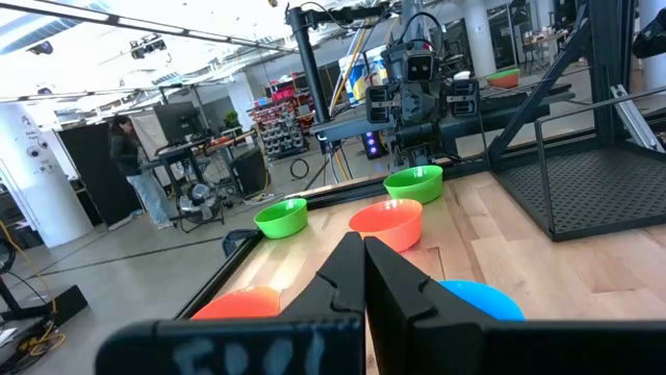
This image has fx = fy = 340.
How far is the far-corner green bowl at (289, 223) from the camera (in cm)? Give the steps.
Actual span ≈ 7.8 cm
Edge pixels: (259, 227), (306, 211)
Apparent span = sqrt((306 - 259)^2 + (227 - 211)^2) = 50 px
Depth = focal length * actual span / apparent span = 340 * 7.8 / 50 = 53.0 cm
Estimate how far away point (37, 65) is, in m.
3.937
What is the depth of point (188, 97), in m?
4.372
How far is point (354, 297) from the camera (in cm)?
6.6
